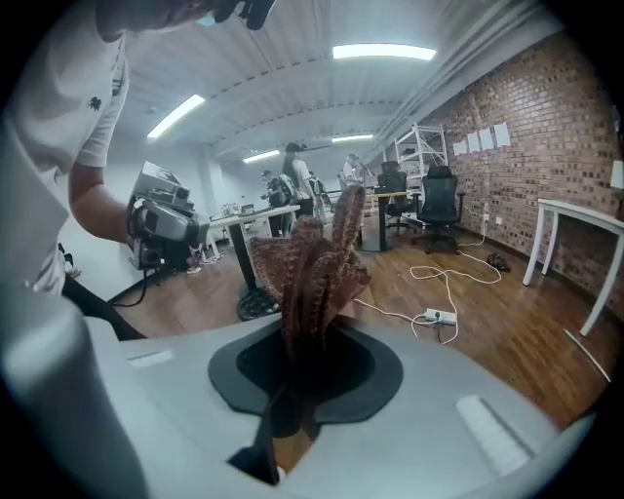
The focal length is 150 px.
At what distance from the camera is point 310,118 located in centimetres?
260.6

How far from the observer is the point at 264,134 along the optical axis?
2.834 metres

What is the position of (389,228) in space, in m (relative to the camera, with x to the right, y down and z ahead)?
(1.374, -0.332, 2.404)

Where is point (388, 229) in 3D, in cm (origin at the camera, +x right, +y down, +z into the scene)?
(132.5, -30.8, 235.3)

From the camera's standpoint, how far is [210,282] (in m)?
1.505

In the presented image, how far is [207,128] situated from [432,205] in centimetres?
416.3

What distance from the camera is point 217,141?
2823 millimetres

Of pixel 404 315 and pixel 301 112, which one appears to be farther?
pixel 301 112

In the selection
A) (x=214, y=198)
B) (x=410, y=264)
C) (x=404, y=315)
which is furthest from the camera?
(x=214, y=198)

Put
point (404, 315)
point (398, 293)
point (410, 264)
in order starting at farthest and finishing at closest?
point (410, 264)
point (398, 293)
point (404, 315)

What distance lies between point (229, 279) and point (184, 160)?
3056 mm

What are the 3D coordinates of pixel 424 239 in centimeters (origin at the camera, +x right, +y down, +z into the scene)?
(147.8, -10.6, 164.5)

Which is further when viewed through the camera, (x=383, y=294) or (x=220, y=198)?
(x=220, y=198)

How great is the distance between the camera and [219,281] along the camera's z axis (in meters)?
1.507

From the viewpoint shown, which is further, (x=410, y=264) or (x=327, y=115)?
(x=327, y=115)

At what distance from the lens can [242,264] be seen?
1.050 m

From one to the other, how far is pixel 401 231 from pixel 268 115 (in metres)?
3.368

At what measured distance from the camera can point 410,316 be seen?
706mm

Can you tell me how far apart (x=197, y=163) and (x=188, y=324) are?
11.901ft

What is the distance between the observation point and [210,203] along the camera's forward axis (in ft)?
10.352

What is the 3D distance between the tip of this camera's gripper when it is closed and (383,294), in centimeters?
101.9

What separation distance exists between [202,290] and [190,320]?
0.481 meters

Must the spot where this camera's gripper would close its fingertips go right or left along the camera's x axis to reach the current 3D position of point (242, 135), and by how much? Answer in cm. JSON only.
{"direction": "left", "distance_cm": 163.7}

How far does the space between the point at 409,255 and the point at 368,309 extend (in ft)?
2.973

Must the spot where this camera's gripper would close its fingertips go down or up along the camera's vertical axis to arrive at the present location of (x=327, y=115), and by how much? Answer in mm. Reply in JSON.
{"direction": "up", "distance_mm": 2907}

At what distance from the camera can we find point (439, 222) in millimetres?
1198

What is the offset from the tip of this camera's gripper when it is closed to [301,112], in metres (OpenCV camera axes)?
(-0.197, -2.866, 2.315)
